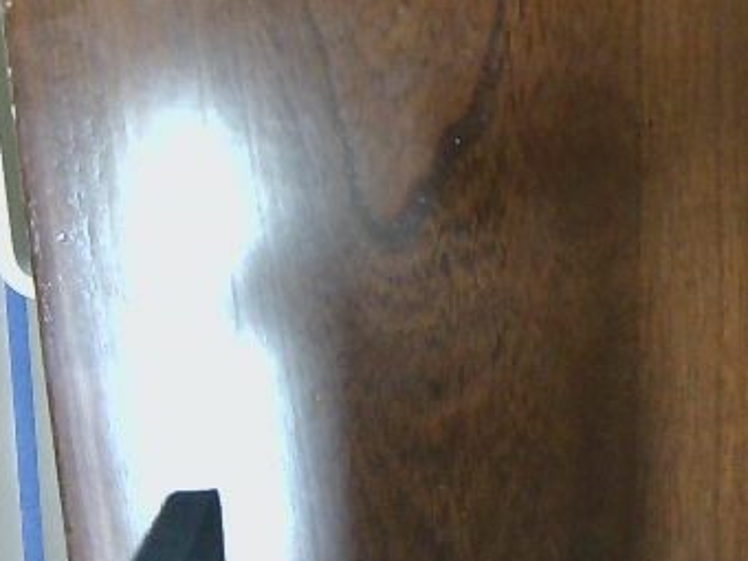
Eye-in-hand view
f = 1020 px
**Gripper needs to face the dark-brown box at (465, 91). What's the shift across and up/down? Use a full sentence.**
The planar move that aligns the end effector with the dark-brown box is 0.01 metres left and 0.06 metres up.

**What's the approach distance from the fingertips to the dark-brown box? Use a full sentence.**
The approach-axis offset between the TCP and the dark-brown box is 0.13 metres.

